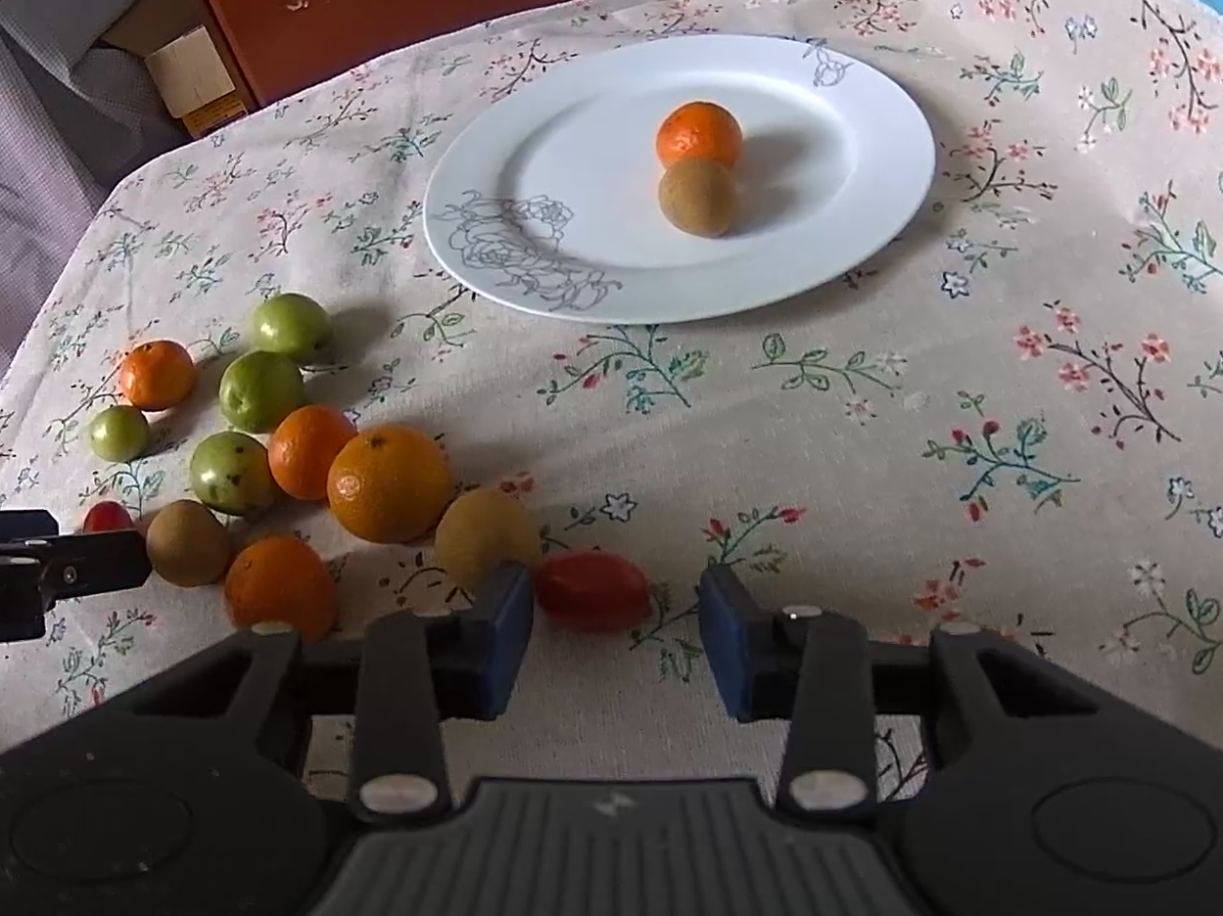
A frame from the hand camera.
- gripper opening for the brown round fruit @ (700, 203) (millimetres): 28
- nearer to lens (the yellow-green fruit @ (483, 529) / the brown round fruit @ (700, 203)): yellow-green fruit
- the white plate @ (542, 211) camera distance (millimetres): 281
